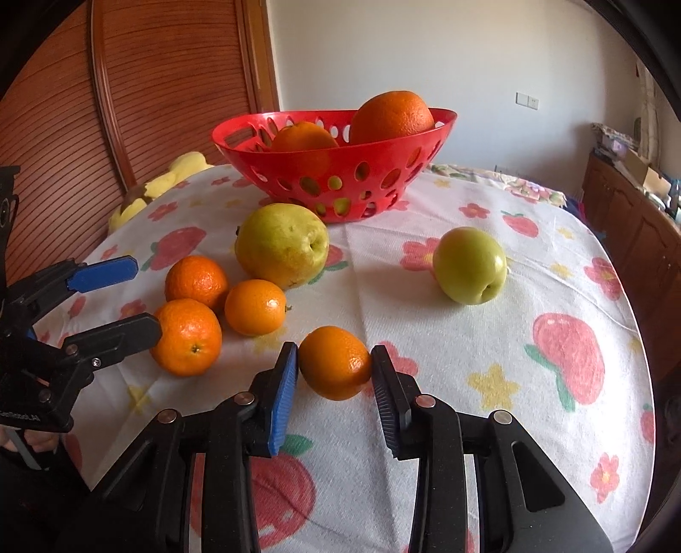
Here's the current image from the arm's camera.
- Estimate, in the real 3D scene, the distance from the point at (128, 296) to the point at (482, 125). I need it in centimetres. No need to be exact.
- 206 centimetres
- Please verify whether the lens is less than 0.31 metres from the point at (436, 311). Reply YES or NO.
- YES
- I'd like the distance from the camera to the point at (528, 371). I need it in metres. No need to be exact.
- 0.12 metres
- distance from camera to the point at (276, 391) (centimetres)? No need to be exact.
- 8 centimetres
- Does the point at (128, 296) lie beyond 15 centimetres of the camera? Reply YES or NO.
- YES
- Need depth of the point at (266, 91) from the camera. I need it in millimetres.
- 1673 millimetres
